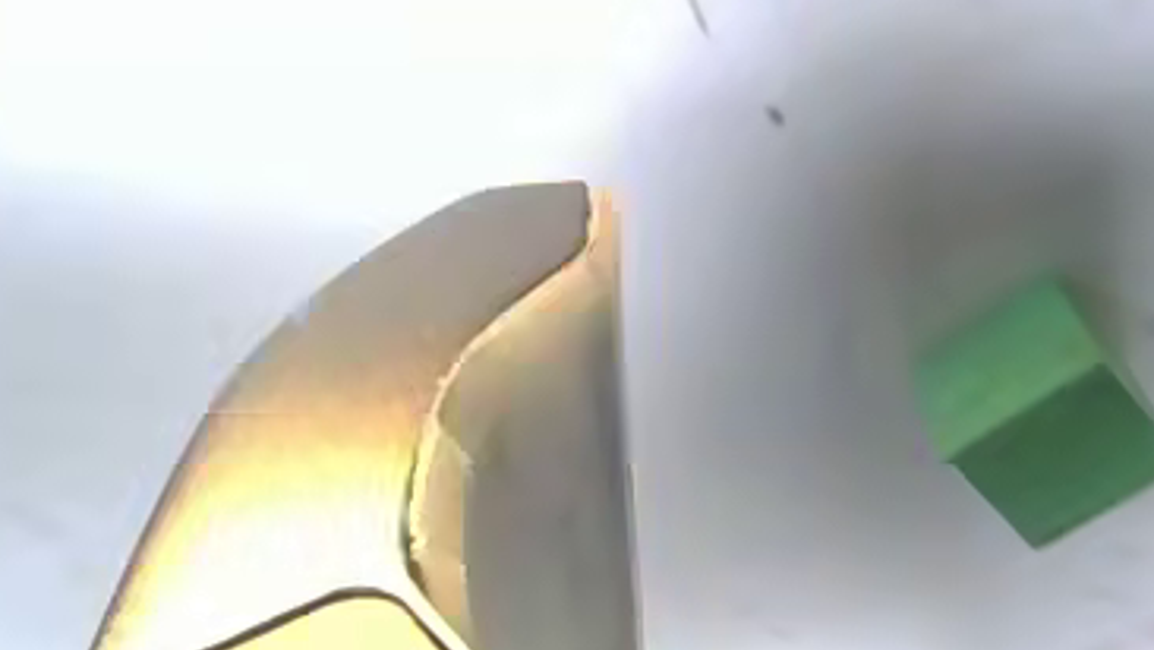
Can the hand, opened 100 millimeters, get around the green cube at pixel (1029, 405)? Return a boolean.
true
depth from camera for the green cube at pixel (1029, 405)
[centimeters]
roughly 27.8 centimeters
